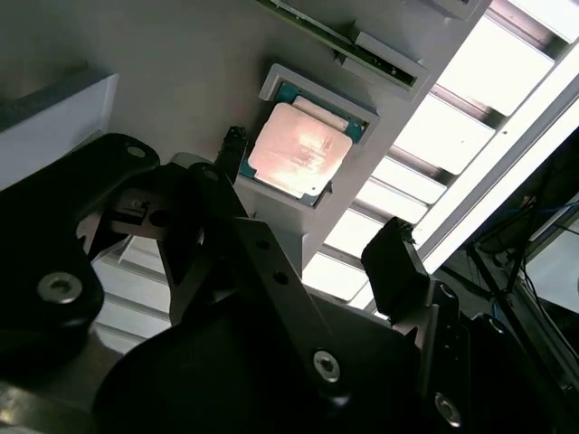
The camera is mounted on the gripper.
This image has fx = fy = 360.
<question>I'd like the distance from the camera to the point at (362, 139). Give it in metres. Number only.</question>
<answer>0.178</answer>
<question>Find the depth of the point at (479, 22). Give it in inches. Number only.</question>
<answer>6.4</answer>
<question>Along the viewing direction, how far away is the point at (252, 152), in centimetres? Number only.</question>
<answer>18.2</answer>
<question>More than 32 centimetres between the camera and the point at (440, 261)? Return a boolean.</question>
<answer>False</answer>
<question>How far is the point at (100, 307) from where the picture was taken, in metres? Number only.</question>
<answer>0.060</answer>
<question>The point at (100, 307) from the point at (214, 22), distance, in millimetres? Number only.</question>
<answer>145</answer>
